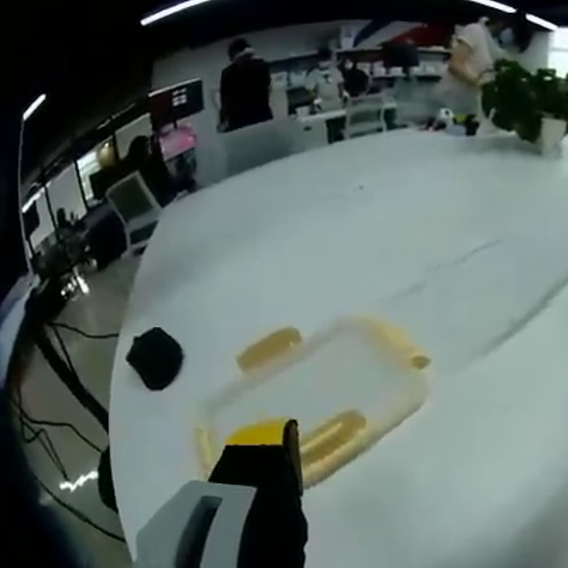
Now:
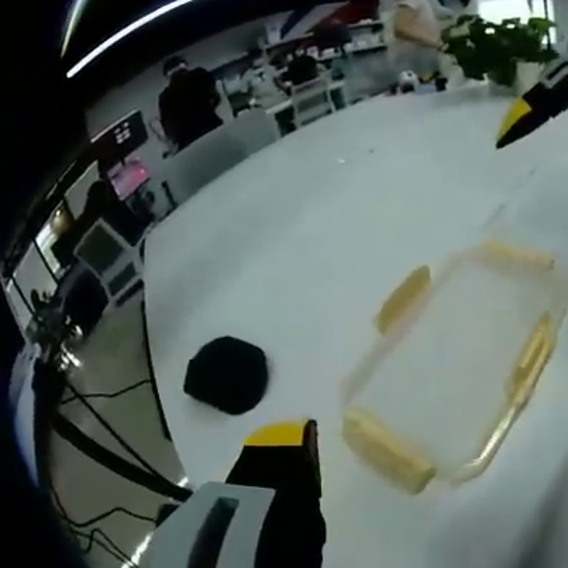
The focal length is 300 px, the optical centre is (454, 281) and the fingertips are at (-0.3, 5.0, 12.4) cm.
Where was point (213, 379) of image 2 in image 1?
[144, 357]
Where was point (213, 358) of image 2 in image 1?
[148, 343]
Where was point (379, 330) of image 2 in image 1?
[241, 368]
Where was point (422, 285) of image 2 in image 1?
[288, 343]
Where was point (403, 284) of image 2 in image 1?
[268, 337]
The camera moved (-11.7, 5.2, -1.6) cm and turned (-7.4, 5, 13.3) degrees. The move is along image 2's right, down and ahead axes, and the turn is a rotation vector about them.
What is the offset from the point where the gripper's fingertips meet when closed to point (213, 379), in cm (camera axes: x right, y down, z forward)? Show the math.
Match in image 1: (144, 357)
Lens distortion: too large to triangulate
Estimated depth ≈ 17.2 cm
Right of the camera ≈ -19.4 cm
Down from the camera ≈ 7.9 cm
Offset = (right, down, depth) - fingertips = (-19.4, 7.9, 17.2) - (-0.3, 5.0, 12.4) = (-19.1, 2.9, 4.8) cm
Between the fingers? no
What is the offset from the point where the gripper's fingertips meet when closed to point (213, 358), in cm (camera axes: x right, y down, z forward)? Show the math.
Match in image 1: (148, 343)
Lens distortion: too large to triangulate
Estimated depth ≈ 18.1 cm
Right of the camera ≈ -19.9 cm
Down from the camera ≈ 6.4 cm
Offset = (right, down, depth) - fingertips = (-19.9, 6.4, 18.1) - (-0.3, 5.0, 12.4) = (-19.6, 1.4, 5.7) cm
Between the fingers? no
